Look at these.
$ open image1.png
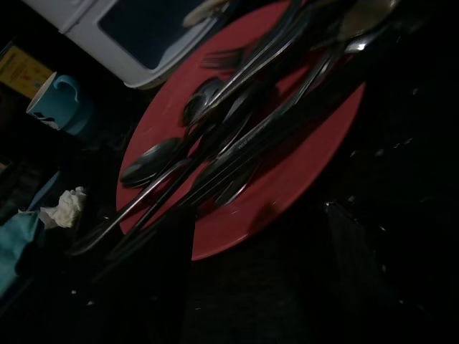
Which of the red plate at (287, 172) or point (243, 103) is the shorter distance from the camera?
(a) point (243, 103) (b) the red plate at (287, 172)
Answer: (b) the red plate at (287, 172)
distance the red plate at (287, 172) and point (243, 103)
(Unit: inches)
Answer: 3 inches.
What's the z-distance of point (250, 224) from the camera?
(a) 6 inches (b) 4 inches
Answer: (a) 6 inches
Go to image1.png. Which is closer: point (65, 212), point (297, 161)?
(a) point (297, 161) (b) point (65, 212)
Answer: (a) point (297, 161)
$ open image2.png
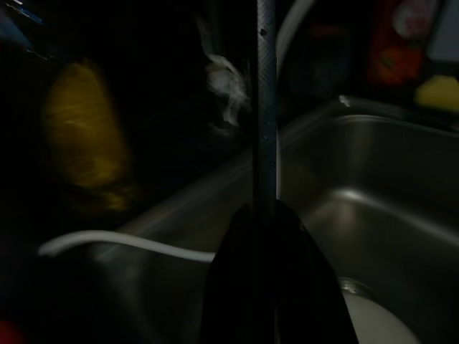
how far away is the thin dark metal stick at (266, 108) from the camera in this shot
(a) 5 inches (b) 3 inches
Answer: (b) 3 inches
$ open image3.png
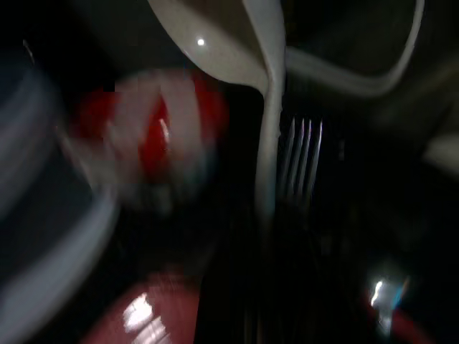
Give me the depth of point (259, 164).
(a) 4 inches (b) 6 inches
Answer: (a) 4 inches
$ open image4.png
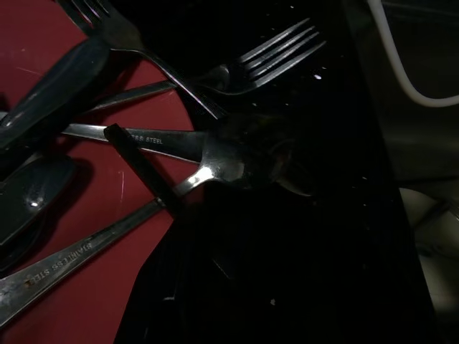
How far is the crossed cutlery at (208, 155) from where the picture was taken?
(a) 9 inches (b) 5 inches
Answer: (b) 5 inches
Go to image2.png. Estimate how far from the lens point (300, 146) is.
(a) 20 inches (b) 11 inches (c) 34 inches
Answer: (a) 20 inches
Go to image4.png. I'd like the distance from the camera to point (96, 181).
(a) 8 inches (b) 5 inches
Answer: (b) 5 inches
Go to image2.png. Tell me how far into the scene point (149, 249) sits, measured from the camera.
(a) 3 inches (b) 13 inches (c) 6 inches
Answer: (b) 13 inches
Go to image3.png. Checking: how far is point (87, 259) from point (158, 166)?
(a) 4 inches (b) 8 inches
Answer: (a) 4 inches
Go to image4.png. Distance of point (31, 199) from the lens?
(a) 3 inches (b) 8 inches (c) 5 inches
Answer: (c) 5 inches
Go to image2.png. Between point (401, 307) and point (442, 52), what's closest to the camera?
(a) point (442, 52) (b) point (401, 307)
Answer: (b) point (401, 307)
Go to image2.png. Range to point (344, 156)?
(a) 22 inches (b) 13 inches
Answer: (a) 22 inches
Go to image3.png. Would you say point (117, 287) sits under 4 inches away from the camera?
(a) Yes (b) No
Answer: (b) No
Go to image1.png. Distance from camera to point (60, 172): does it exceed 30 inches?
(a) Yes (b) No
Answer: (b) No
